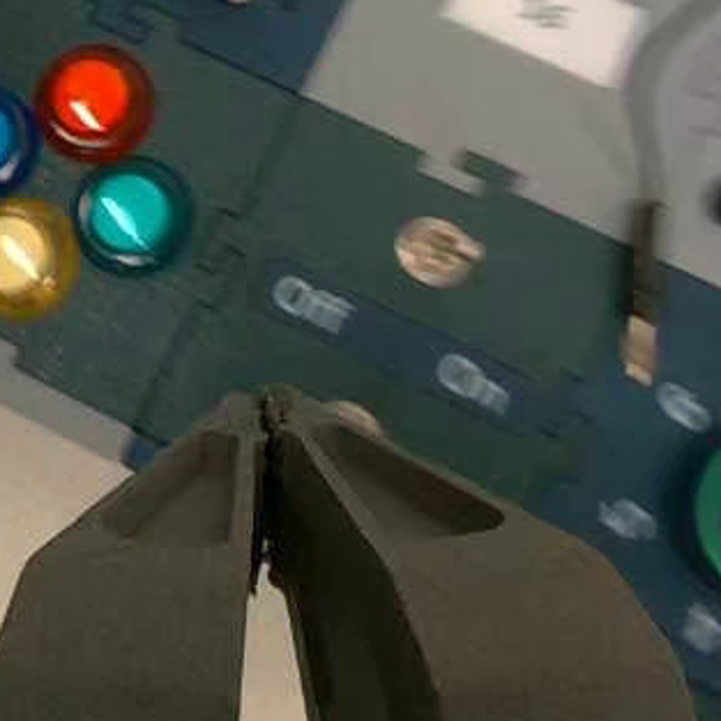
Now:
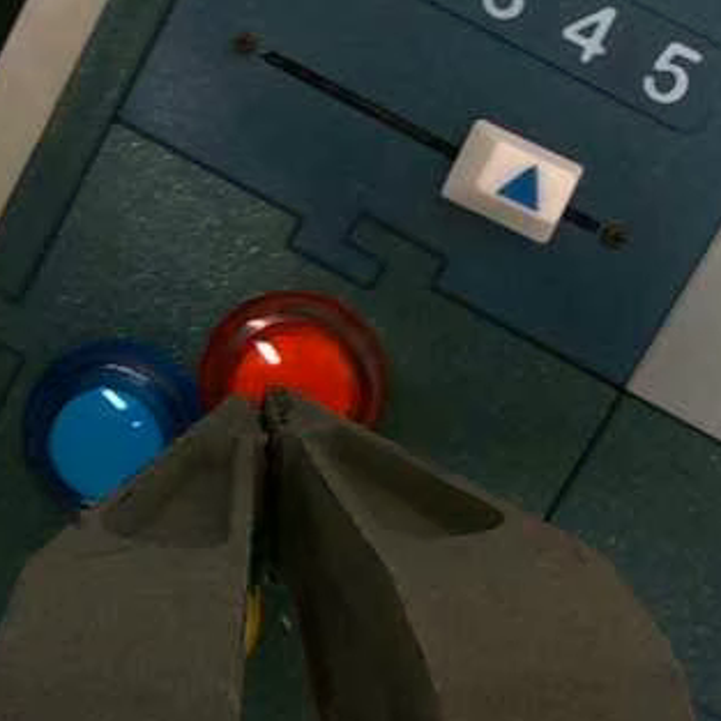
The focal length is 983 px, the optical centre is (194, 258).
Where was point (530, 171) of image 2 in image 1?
out of view
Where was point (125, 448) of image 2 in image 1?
out of view
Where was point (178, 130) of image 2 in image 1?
out of view
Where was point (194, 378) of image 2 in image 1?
[32, 105]
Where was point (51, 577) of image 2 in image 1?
on the gripper
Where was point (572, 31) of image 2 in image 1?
out of view
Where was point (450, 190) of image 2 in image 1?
out of view
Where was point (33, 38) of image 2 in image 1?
out of view
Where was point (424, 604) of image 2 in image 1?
on the gripper
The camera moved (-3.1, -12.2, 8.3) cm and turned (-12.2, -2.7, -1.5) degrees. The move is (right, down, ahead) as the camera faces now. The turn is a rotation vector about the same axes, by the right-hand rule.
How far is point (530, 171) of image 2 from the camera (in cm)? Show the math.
In image 1: out of view, so can't triangulate
Estimated depth: about 15.2 cm
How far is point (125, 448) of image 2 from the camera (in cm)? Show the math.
In image 1: out of view, so can't triangulate
Estimated depth: about 17.0 cm
